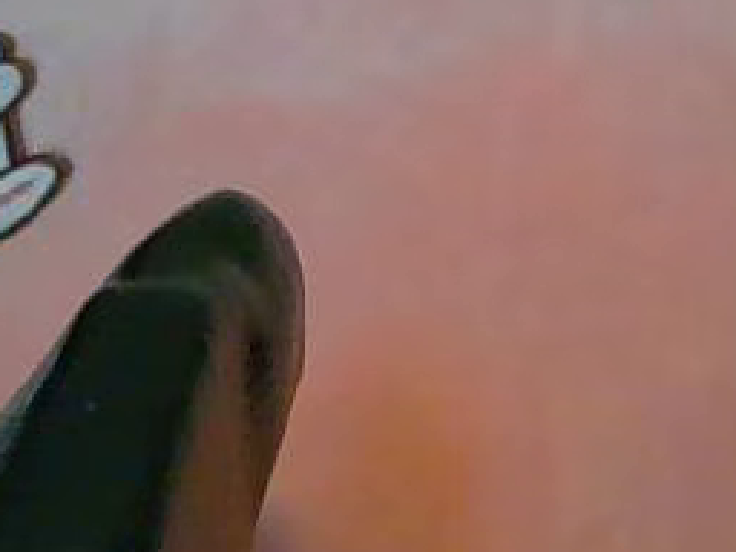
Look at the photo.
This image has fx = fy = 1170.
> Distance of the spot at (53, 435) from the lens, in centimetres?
About 7.1 cm from the camera.
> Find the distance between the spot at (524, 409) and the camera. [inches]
Maybe 6.3 in.
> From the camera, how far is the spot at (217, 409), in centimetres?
7.7 cm or so.
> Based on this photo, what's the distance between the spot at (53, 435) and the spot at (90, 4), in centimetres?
Roughly 16.2 cm in a straight line.
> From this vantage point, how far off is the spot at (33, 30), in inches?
Around 8.3 in.
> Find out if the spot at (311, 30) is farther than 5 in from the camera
yes
